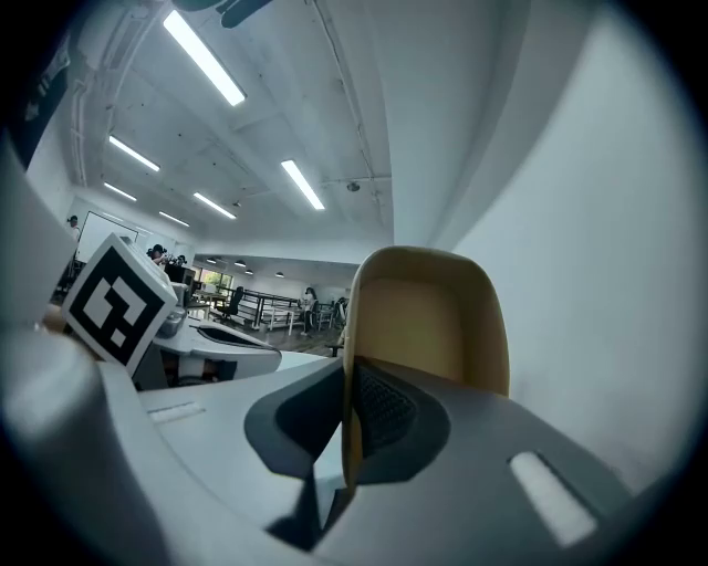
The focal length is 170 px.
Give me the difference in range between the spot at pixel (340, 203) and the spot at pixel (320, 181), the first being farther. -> 0.6 m
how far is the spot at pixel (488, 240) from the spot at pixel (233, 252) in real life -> 6.2 m
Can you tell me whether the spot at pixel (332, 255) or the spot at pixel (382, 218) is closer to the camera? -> the spot at pixel (382, 218)
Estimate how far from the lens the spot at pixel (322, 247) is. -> 4.1 m
